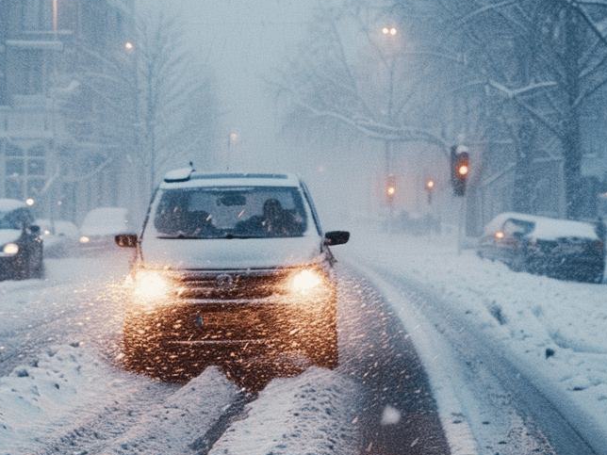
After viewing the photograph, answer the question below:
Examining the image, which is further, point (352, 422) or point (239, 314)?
point (239, 314)

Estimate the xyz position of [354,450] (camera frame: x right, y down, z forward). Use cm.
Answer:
(31, 134, 696)

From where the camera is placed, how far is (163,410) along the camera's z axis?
8.18 metres

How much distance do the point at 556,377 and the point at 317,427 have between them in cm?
391

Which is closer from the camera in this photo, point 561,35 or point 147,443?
point 147,443

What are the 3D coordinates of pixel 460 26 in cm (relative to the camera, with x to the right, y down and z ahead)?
(411, -528, 3054)

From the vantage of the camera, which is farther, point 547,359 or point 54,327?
point 54,327

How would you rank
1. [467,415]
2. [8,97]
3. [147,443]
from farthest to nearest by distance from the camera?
[8,97]
[467,415]
[147,443]

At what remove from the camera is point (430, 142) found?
1704 inches

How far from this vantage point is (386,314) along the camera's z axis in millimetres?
16156

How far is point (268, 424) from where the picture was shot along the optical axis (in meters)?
7.45

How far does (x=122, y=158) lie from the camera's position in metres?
62.5

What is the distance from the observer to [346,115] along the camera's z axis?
149ft

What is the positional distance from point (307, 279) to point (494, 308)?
7.87 m

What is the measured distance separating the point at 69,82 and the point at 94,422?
54.1 meters

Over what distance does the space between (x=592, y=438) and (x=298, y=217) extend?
3975 mm

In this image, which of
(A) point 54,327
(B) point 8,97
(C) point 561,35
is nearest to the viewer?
(A) point 54,327

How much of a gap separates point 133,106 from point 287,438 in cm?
5471

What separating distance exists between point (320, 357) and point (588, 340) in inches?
177

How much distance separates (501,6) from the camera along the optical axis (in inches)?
1136

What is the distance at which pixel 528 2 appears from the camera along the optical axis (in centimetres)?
3146

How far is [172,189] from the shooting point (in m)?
11.0

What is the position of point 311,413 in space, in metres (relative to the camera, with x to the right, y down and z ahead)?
(0.05, 1.26, 7.84)
